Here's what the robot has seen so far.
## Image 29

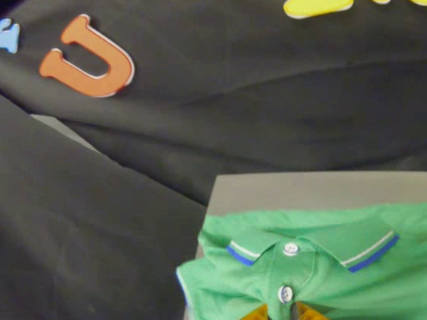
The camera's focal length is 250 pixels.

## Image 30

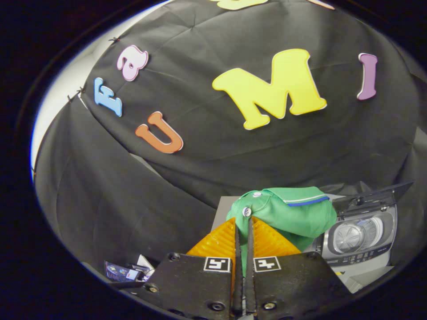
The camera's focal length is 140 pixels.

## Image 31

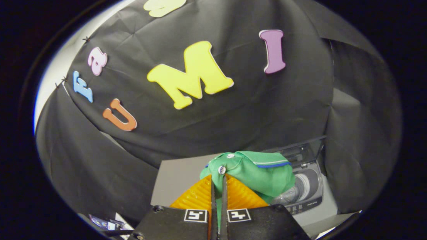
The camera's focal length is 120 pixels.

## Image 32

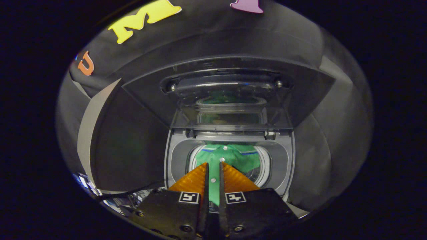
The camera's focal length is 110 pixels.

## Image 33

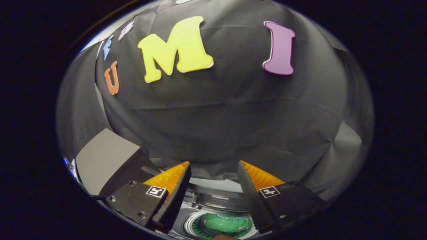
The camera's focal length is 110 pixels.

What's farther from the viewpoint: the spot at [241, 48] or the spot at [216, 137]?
spot at [216, 137]
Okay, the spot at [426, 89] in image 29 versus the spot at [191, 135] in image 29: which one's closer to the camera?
spot at [426, 89] in image 29
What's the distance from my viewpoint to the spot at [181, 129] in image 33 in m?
0.577
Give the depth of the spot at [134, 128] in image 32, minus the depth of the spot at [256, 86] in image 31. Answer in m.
-0.349
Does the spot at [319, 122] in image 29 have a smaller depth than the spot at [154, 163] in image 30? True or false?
True
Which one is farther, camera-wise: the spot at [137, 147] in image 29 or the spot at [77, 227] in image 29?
spot at [137, 147] in image 29
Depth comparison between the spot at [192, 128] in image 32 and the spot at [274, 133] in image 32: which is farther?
spot at [192, 128] in image 32
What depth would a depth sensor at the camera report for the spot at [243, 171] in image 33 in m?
0.113
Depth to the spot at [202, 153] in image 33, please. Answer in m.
0.681
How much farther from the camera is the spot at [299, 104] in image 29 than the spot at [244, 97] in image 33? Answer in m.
0.213
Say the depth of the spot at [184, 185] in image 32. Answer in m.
0.085
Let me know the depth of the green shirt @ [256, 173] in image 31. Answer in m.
0.128
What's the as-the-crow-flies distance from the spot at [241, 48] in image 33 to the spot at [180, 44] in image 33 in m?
0.229
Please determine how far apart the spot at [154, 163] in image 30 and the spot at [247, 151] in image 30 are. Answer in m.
0.717
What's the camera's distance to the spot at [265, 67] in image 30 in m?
0.337
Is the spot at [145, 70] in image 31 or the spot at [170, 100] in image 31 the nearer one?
spot at [145, 70] in image 31
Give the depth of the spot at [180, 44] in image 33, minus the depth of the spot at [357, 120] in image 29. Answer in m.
-0.302
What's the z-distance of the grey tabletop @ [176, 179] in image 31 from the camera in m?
0.465
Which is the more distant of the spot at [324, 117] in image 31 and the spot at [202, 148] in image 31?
spot at [202, 148] in image 31
